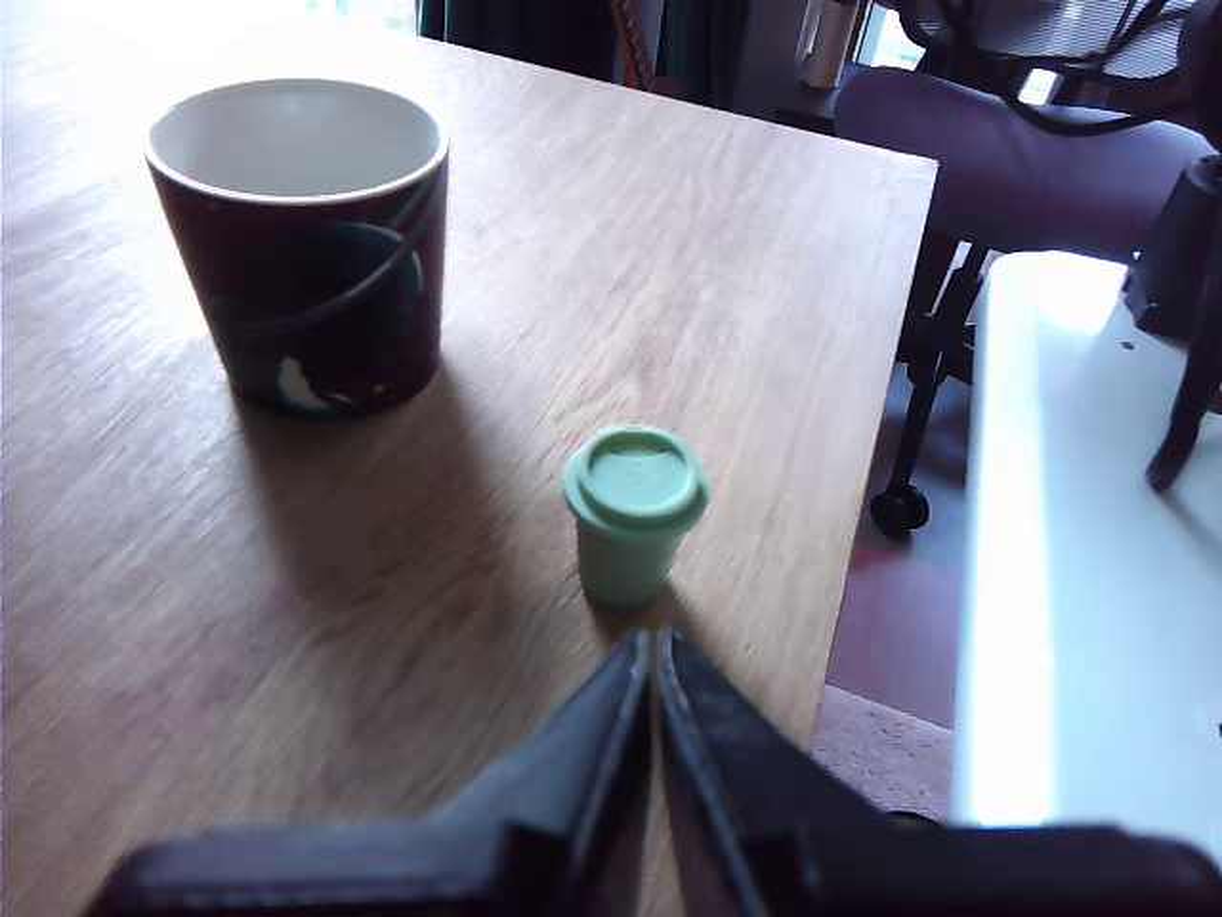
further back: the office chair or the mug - the office chair
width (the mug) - 72 mm
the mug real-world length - 105 mm
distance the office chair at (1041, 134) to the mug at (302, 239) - 1262 mm
